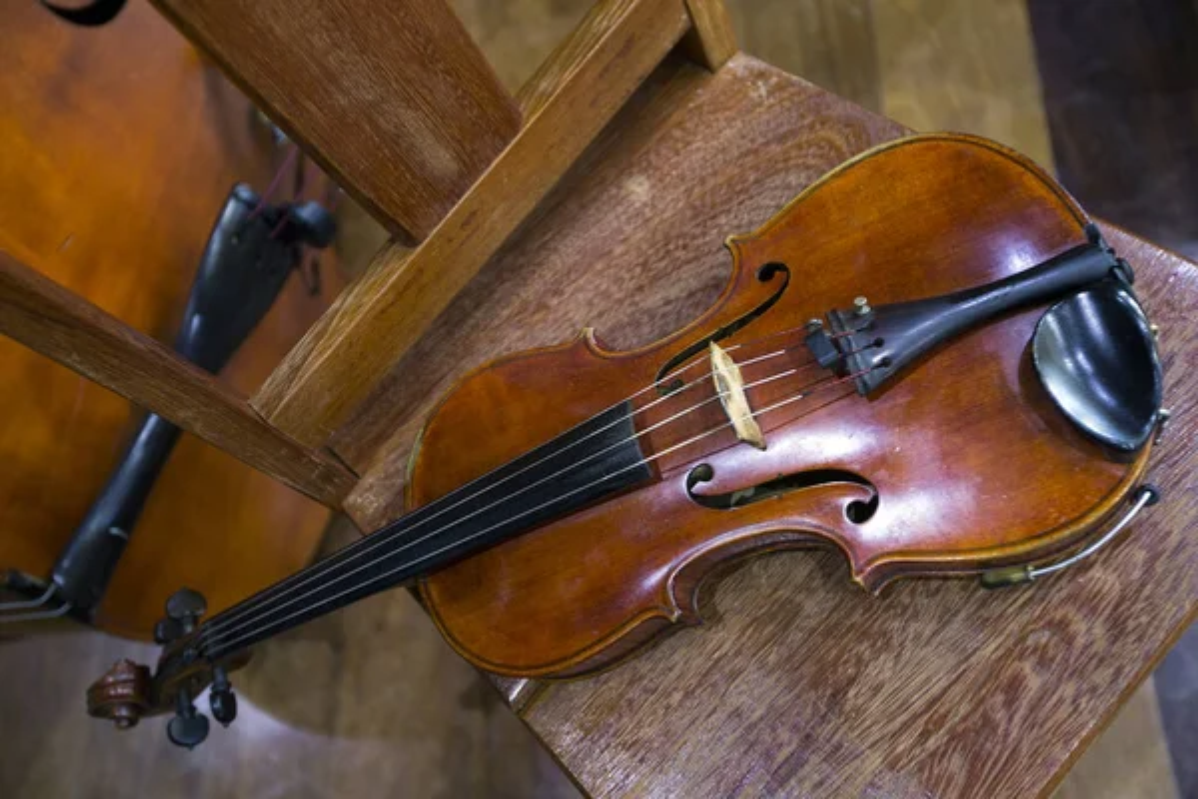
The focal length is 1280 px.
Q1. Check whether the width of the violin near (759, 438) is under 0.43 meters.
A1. yes

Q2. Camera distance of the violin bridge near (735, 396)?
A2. 0.582 meters

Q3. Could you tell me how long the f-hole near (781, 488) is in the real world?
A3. 0.087 meters

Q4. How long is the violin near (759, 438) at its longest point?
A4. 0.512 meters

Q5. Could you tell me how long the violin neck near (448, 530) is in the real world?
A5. 0.225 meters

